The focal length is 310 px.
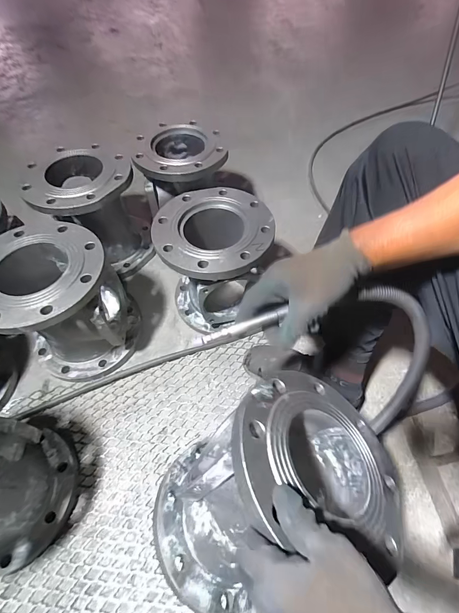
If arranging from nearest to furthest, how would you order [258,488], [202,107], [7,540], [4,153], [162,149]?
1. [258,488]
2. [7,540]
3. [162,149]
4. [4,153]
5. [202,107]

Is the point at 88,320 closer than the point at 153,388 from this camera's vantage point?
Yes

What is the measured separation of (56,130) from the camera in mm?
1366

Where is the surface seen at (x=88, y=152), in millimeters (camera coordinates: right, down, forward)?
(-334, -368, 789)

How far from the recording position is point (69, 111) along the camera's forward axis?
153.1 centimetres

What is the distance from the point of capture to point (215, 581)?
0.400 m

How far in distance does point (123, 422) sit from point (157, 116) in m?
1.625

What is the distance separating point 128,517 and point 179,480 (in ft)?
0.620

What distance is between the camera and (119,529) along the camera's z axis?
557mm

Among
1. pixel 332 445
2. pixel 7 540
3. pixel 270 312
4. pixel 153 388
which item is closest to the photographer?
pixel 270 312

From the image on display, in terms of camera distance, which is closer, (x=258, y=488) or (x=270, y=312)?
(x=258, y=488)

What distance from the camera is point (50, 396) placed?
2.335 feet

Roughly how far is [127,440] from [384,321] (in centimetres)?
56.1

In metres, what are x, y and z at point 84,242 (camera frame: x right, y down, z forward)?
(-0.272, -0.119, 0.620)

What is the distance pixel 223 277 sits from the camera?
0.584 m

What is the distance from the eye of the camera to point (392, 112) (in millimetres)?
1333

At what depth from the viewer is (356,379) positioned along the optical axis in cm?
55.0

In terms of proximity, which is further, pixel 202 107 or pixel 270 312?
pixel 202 107

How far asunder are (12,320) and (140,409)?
0.296m

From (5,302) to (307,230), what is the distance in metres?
0.799

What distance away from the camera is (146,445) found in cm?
63.4

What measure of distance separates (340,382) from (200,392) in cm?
30.7

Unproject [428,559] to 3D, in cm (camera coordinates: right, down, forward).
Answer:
(34.9, 44.2, 48.3)
